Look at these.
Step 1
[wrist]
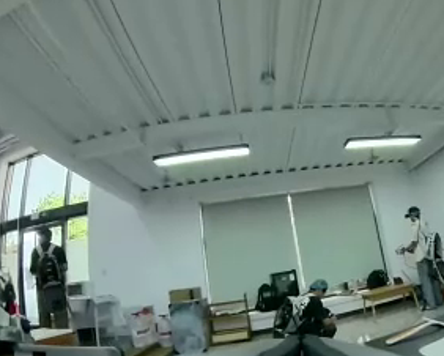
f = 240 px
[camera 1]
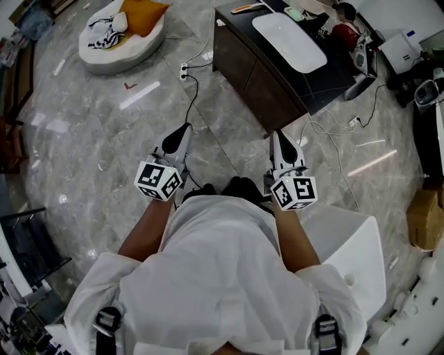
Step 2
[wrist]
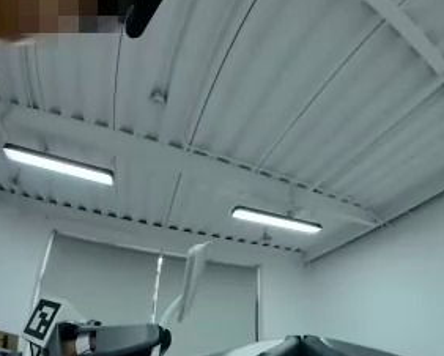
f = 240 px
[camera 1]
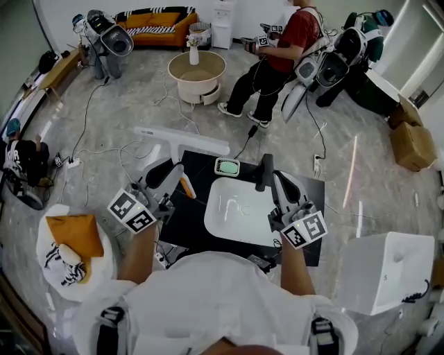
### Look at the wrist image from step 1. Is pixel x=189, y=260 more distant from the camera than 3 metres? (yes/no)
yes

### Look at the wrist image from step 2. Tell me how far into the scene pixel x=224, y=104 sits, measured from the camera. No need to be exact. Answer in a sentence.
Relative to the camera, pixel x=224, y=104 sits at a depth of 2.0 metres.

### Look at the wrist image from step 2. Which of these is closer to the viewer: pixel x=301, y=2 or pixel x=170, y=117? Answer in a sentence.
Checking pixel x=301, y=2 against pixel x=170, y=117, the one with less depth is pixel x=301, y=2.

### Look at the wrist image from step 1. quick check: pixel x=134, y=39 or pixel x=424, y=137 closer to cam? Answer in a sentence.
Between pixel x=134, y=39 and pixel x=424, y=137, the one more in the foreground is pixel x=134, y=39.

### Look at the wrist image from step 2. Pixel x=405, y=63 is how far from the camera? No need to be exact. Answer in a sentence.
The distance between the lens and pixel x=405, y=63 is 1.3 metres.

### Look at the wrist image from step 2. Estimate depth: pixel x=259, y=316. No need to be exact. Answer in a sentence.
From the look of it, pixel x=259, y=316 is 3.7 metres from the camera.

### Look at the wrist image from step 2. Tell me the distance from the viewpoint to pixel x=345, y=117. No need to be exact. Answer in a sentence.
Pixel x=345, y=117 sits 1.8 metres from the camera.

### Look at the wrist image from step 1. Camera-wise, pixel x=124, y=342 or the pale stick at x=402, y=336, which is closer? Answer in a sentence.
Between the pale stick at x=402, y=336 and pixel x=124, y=342, the nearer to the camera turns out to be the pale stick at x=402, y=336.

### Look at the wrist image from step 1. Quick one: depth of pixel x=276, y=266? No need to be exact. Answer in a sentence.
The image puts pixel x=276, y=266 at a depth of 4.2 metres.

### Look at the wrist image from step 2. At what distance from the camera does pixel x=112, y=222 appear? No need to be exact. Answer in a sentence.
Pixel x=112, y=222 sits 3.9 metres from the camera.

